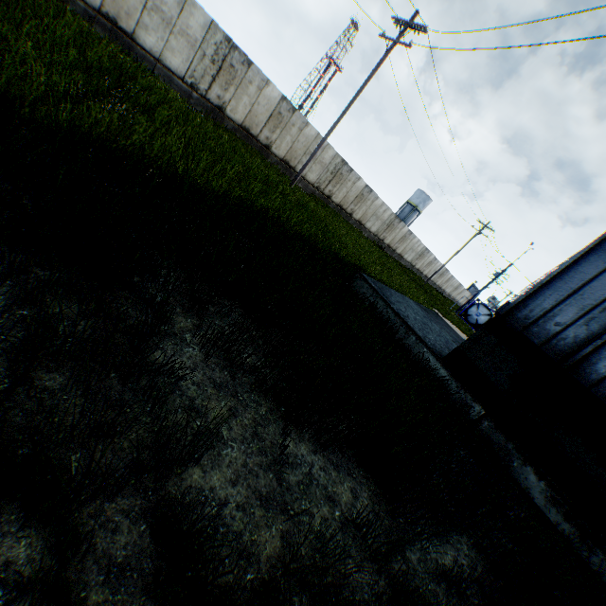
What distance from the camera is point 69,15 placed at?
9.36m

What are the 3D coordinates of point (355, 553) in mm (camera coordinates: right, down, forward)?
(415, 1976, 2391)

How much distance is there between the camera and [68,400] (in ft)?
6.08

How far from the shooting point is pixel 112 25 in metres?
12.5

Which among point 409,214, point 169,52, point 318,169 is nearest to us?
point 169,52

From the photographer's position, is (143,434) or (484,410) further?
(484,410)

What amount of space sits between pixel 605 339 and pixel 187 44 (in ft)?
61.5

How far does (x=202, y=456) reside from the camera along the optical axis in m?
2.04

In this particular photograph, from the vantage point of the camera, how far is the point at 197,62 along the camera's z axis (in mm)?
14672

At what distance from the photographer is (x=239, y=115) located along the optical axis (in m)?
17.3

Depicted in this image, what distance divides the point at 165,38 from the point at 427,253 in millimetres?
36689

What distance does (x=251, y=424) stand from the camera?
267 centimetres

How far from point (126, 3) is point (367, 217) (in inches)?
876

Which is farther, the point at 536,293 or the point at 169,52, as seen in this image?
the point at 169,52

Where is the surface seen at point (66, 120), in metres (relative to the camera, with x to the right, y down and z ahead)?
(-2.88, -2.22, 3.69)

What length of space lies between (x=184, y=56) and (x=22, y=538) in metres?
18.6

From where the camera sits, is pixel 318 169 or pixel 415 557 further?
pixel 318 169

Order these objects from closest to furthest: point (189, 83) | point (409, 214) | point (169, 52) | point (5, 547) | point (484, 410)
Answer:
point (5, 547)
point (484, 410)
point (169, 52)
point (189, 83)
point (409, 214)

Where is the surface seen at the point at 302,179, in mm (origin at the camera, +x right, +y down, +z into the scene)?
(-35, -9182, 22516)

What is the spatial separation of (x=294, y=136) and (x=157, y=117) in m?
14.5

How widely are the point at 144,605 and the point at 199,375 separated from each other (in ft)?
4.93

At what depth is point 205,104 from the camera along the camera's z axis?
16062 millimetres

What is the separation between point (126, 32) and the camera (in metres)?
12.8
